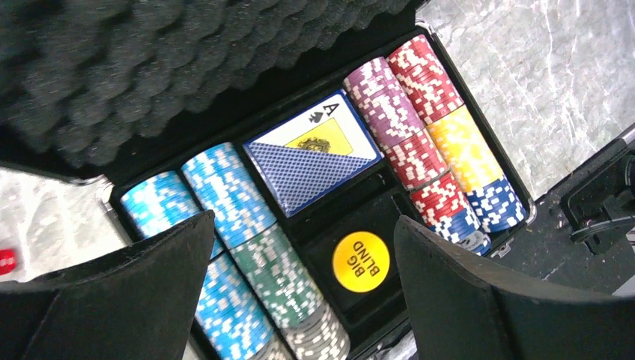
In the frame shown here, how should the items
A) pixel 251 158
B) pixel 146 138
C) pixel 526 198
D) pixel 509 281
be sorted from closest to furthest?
pixel 509 281 < pixel 146 138 < pixel 251 158 < pixel 526 198

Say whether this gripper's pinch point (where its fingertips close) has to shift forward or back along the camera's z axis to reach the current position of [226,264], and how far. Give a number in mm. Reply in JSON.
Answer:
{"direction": "forward", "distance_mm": 75}

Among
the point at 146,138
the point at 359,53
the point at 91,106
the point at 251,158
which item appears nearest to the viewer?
the point at 91,106

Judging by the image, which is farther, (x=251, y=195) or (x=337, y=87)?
(x=337, y=87)

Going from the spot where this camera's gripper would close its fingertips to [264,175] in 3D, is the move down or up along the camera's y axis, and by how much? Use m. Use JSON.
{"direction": "up", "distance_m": 0.022}

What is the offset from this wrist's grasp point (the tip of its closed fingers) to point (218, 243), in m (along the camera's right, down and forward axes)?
(-0.063, 0.026, 0.079)

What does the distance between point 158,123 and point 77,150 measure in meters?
0.05

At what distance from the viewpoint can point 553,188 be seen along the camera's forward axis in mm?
337

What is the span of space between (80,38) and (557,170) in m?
0.41

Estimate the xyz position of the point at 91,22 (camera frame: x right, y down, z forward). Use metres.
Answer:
(-0.081, -0.057, 0.114)

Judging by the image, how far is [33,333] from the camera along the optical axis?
56 mm

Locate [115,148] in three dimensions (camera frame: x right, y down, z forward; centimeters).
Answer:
(-12.8, -2.2, 20.5)

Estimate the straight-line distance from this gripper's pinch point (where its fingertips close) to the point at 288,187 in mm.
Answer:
97

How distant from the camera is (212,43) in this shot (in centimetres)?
16.6

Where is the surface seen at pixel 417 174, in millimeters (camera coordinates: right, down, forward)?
(79, -6, 256)

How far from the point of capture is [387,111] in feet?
0.83

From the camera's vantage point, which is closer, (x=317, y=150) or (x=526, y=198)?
(x=317, y=150)

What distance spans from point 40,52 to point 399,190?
0.774 feet

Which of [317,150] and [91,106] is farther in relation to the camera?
[317,150]

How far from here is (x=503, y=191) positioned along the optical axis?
0.874 ft

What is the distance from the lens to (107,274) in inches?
3.01

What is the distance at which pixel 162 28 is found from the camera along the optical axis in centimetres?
13.6

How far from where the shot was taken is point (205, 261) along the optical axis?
137 mm

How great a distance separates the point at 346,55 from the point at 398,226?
16.8 centimetres

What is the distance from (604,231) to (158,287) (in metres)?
0.42

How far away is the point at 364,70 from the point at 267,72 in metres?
0.07

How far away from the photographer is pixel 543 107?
34.2 centimetres
